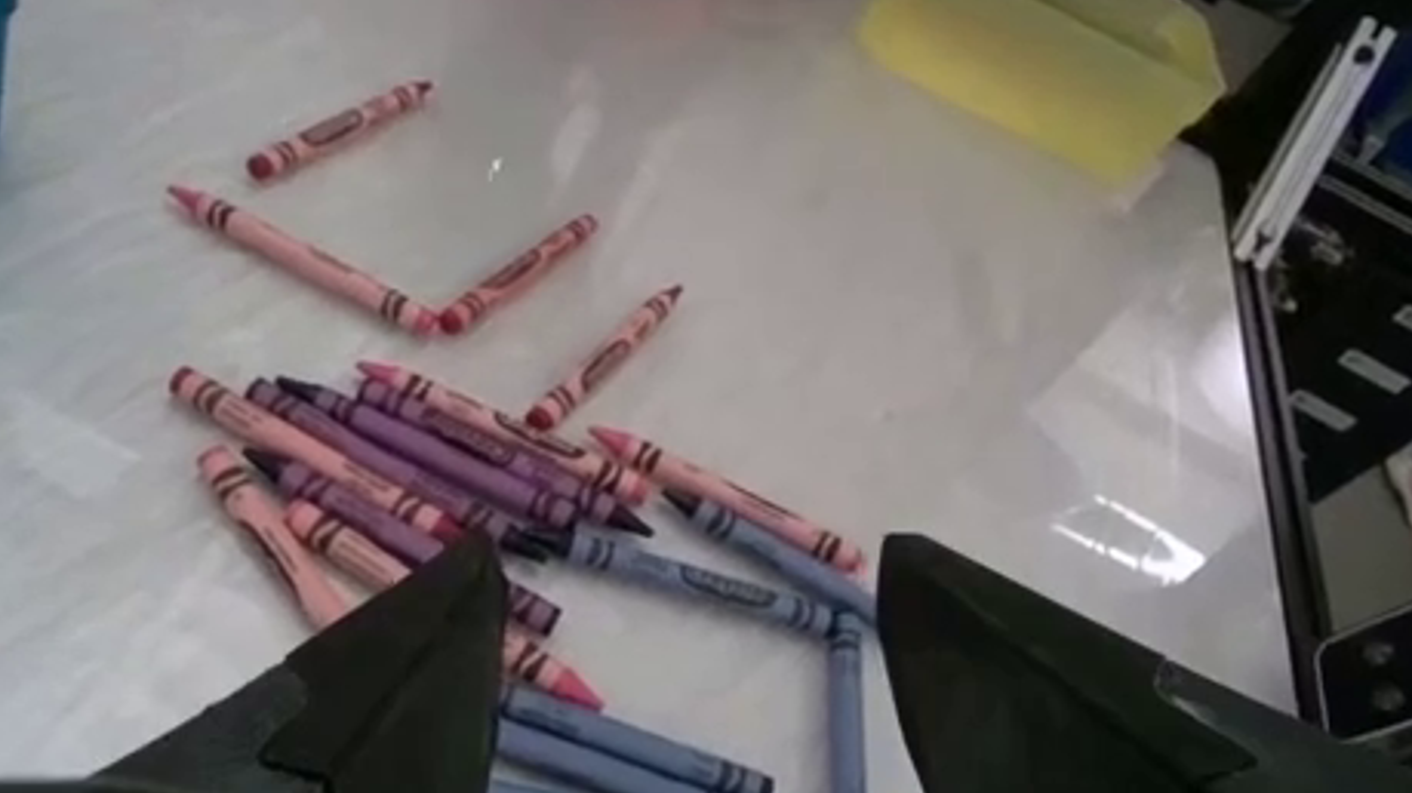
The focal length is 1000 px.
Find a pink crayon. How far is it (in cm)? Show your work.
Pixel: (315, 265)
Opposite edges: (170, 190), (434, 328)
Size in the image = √((434 - 170)² + (328 - 190)²) = 298 px
True size ≈ 9.4 cm
Depth = focal length × true size / size in the image = 1000 × 9.4 / 298 = 31.5 cm
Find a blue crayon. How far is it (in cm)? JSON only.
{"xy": [533, 708], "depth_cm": 23.5}
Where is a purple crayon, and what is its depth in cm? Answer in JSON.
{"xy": [484, 447], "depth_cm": 28.2}
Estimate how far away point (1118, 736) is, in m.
0.064
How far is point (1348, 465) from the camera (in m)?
0.702
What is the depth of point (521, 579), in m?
0.268
